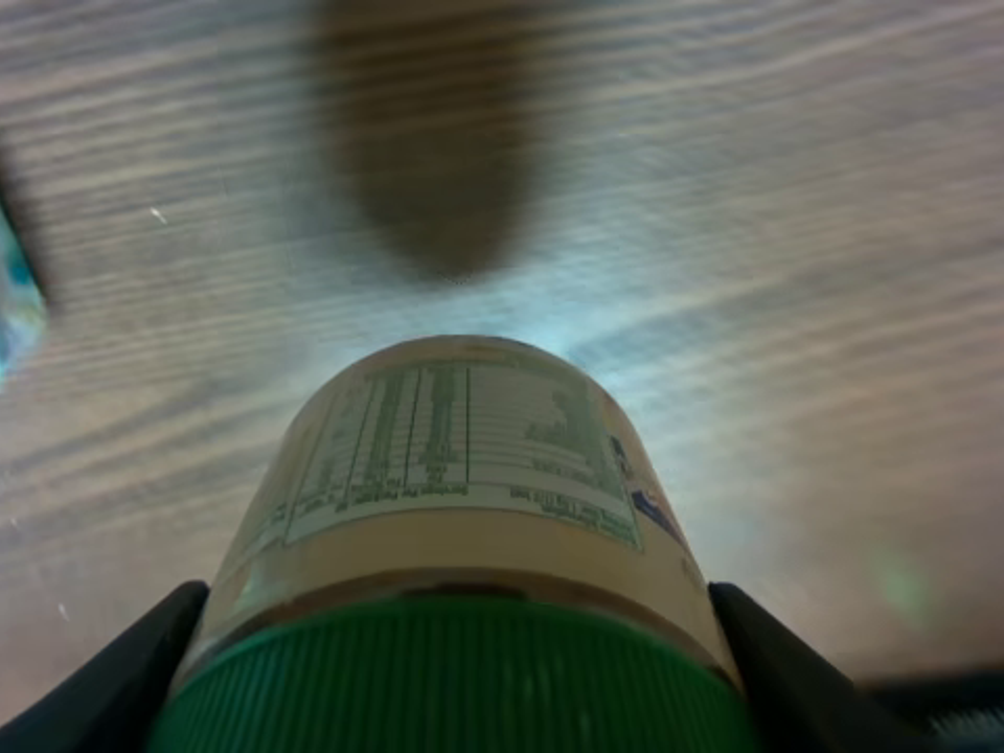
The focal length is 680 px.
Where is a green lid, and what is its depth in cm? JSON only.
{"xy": [427, 672], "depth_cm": 5.6}
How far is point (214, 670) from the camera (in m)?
0.064
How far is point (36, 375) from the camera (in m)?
0.175
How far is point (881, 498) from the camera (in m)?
0.214
